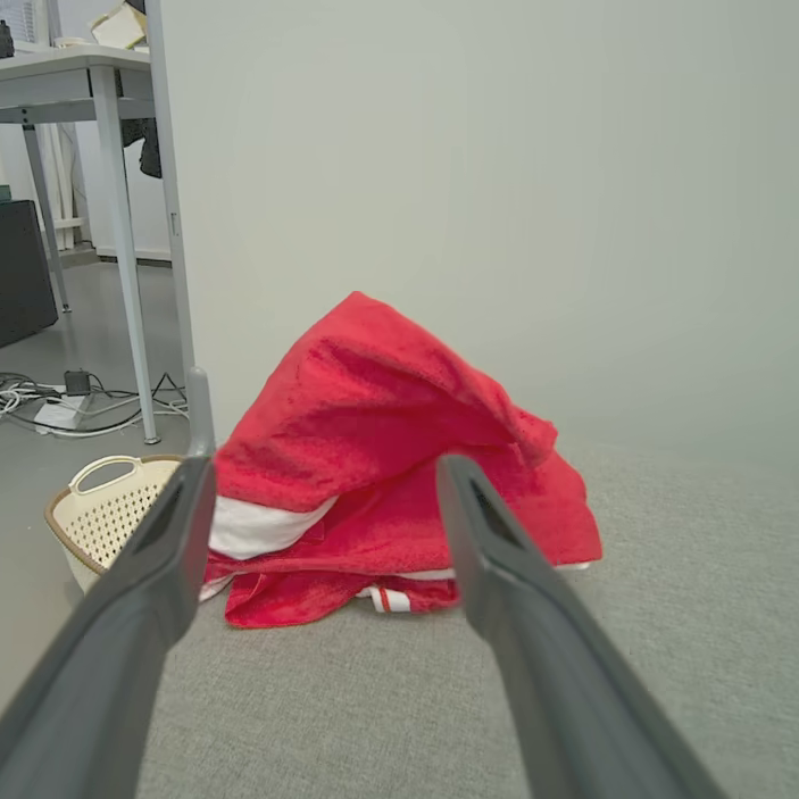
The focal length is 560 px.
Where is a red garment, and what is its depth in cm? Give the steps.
Location: (376, 401)
Edges: (327, 314), (420, 609)
Span in the image = √((420 − 327)² + (609 − 314)²) = 309 px
Physical span ≈ 15.4 cm
Distance = focal length × physical span / span in the image = 560 × 15.4 / 309 = 27.9 cm
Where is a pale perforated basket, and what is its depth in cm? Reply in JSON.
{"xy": [93, 515], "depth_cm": 78.8}
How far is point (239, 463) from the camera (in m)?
0.285
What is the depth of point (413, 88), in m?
0.700
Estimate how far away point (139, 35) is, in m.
1.001
